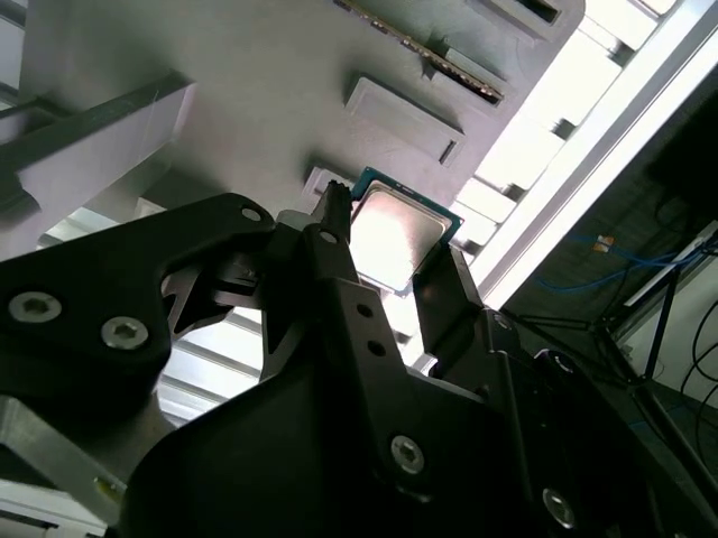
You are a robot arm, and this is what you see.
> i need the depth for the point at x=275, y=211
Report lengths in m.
The point at x=275, y=211 has a depth from the camera of 0.245 m.
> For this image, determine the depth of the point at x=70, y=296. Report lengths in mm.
From the viewpoint of this photo, the point at x=70, y=296 is 69 mm away.
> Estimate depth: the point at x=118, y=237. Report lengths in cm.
The range from the camera to the point at x=118, y=237 is 8.5 cm.
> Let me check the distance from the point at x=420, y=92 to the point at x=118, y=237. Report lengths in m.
distance from the point at x=420, y=92 to the point at x=118, y=237 is roughly 0.166 m
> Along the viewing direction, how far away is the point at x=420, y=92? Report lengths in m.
The point at x=420, y=92 lies at roughly 0.211 m from the camera.
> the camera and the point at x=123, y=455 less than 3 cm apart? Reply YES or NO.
NO
